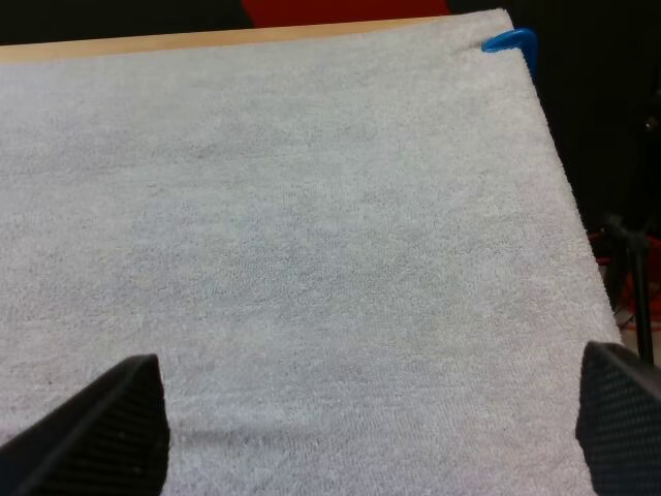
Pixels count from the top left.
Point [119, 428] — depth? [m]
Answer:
Roughly 0.091m.
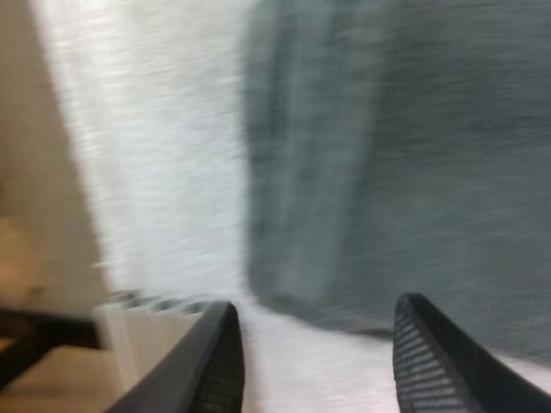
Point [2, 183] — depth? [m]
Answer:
Roughly 0.285m.
